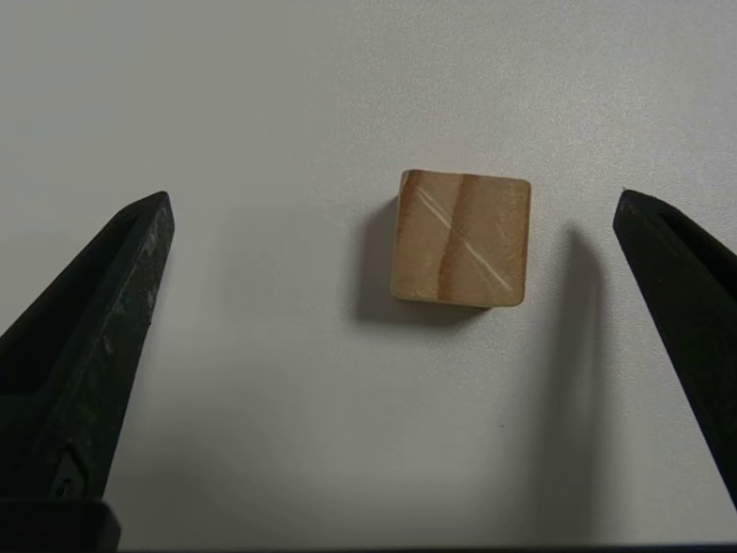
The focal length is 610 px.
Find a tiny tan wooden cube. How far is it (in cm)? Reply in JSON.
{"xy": [459, 257], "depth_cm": 11.5}
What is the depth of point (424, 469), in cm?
13.5
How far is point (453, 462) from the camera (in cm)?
13.5
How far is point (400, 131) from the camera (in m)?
0.15
